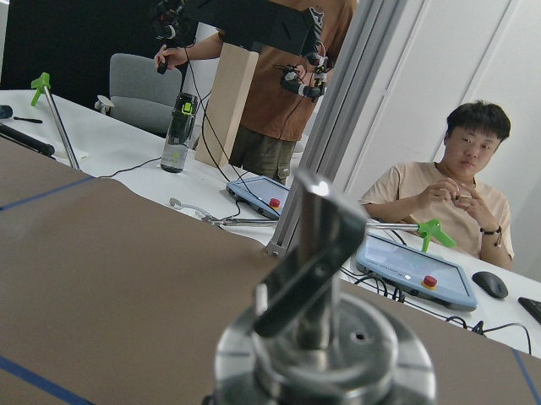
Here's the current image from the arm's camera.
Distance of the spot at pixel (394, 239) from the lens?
It's roughly 1177 millimetres from the lens.
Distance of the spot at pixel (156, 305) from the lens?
It's roughly 479 millimetres from the lens.
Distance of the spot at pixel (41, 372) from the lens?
It's roughly 353 millimetres from the lens.
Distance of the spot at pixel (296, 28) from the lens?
It's roughly 1154 millimetres from the lens.
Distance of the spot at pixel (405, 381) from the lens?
It's roughly 182 millimetres from the lens.
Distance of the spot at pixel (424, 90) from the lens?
It's roughly 2328 millimetres from the lens.
